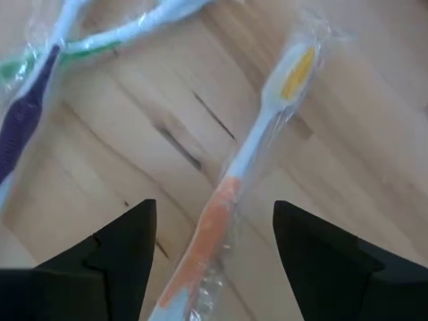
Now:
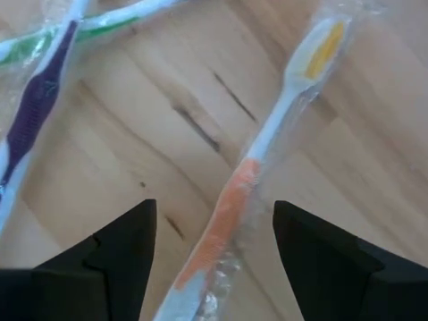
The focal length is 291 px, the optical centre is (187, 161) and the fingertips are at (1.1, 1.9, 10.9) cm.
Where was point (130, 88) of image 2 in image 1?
[112, 109]
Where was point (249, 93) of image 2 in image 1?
[228, 113]
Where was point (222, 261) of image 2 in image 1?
[205, 278]
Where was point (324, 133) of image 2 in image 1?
[301, 150]
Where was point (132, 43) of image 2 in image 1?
[115, 65]
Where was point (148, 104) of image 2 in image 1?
[131, 124]
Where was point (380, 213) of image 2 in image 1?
[355, 225]
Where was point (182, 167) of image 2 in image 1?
[165, 186]
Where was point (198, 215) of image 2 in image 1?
[181, 233]
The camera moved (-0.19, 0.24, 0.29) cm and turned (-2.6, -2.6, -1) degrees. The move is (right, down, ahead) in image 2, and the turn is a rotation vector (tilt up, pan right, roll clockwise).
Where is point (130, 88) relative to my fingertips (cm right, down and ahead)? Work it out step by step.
Same point in image 1: (112, 109)
Lens distortion: small
Corrected for the turn = (112, 109) rotated by (2.6, 2.6, 1) degrees = (126, 95)
Parallax in y = 95 - 88 = 7 px, too small to triangulate
Estimated depth ~ 12.5 cm
Right of the camera = (x - centre x) * depth / focal length = (130 - 187) * 12.5 / 291 = -2.4 cm
Down from the camera = (y - centre y) * depth / focal length = (88 - 161) * 12.5 / 291 = -3.1 cm
From the fingertips = (right, down, depth) - fingertips = (-2.4, -3.1, 12.5) - (1.1, 1.9, 10.9) = (-3.5, -5.0, 1.6) cm
If I closed now, would that point be between the fingertips? no
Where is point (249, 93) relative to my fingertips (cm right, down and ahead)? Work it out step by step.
Same point in image 1: (228, 113)
Lens distortion: small
Corrected for the turn = (228, 113) rotated by (2.6, 2.6, 1) degrees = (243, 100)
Parallax in y = 100 - 93 = 7 px, too small to triangulate
Estimated depth ~ 12.4 cm
Right of the camera = (x - centre x) * depth / focal length = (249 - 187) * 12.4 / 291 = 2.6 cm
Down from the camera = (y - centre y) * depth / focal length = (93 - 161) * 12.4 / 291 = -2.9 cm
From the fingertips = (right, down, depth) - fingertips = (2.6, -2.9, 12.4) - (1.1, 1.9, 10.9) = (1.5, -4.8, 1.5) cm
If I closed now, would that point be between the fingertips? no
